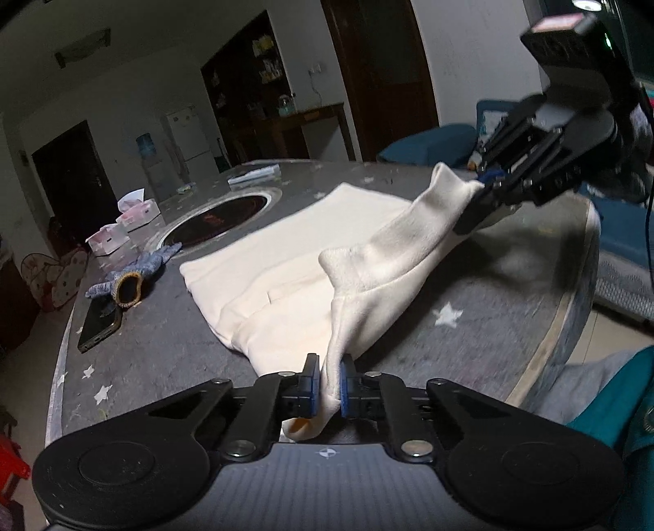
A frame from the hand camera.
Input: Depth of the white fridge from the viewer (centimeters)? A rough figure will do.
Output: Approximately 382 cm.
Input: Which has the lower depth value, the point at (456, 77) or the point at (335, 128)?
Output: The point at (456, 77).
